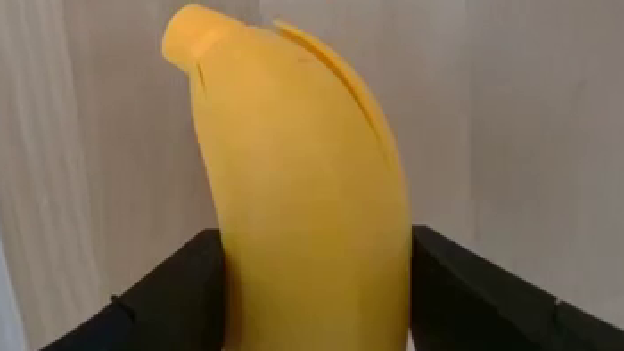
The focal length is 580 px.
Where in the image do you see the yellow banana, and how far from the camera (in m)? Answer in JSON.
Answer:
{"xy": [300, 186], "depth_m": 0.088}

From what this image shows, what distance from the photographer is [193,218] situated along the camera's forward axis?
14.4 centimetres

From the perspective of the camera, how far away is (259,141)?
9.0 centimetres

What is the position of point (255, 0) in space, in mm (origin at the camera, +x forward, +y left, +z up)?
(133, 13, 41)

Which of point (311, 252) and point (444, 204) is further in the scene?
point (444, 204)

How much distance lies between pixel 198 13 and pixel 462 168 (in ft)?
0.242

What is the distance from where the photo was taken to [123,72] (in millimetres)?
136

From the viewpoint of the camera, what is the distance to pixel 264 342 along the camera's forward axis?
0.092 meters

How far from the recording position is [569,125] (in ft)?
0.460

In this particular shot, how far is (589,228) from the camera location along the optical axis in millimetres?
145

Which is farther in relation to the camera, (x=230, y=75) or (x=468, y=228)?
(x=468, y=228)

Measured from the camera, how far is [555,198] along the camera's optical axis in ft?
0.472

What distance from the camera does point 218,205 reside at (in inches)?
3.76

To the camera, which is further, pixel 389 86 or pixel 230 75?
pixel 389 86

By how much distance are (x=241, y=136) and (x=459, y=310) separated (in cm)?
4.1

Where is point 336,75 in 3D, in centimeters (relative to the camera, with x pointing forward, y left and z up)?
(9.6, -0.4, 1.7)

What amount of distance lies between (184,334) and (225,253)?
0.026 m

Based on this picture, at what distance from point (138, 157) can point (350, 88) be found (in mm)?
68
